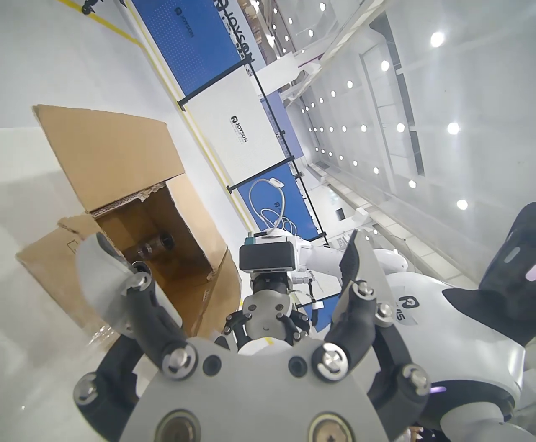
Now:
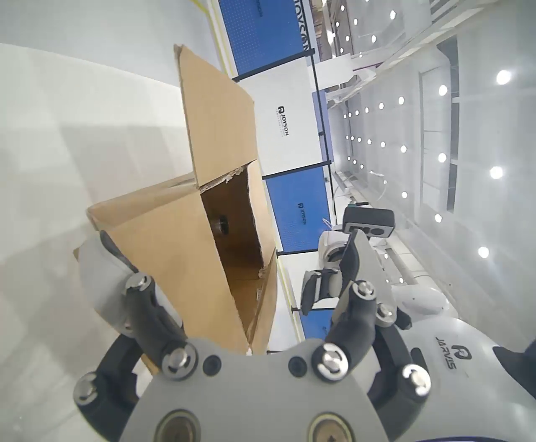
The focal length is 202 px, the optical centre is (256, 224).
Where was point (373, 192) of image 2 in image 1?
[347, 175]
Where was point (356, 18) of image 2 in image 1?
[290, 17]
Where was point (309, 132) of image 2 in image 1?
[267, 134]
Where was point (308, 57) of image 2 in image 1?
[246, 65]
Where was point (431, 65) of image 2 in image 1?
[368, 45]
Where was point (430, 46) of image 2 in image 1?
[363, 27]
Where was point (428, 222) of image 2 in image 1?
[404, 190]
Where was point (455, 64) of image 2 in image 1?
[391, 38]
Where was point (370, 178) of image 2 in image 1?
[341, 163]
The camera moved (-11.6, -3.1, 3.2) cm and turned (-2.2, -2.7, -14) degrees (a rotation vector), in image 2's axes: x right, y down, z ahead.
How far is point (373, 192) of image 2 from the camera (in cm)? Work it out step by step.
Same point in image 1: (347, 175)
Lens distortion: small
Corrected for the turn = (347, 175) rotated by (2.2, 2.7, 14) degrees = (370, 191)
Shift in x = 370 - 373 = -3 px, too small to triangulate
Depth by eye: about 701.8 cm
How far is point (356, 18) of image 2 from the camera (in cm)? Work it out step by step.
Same point in image 1: (290, 17)
Lens distortion: too large to triangulate
Depth by eye: about 502.2 cm
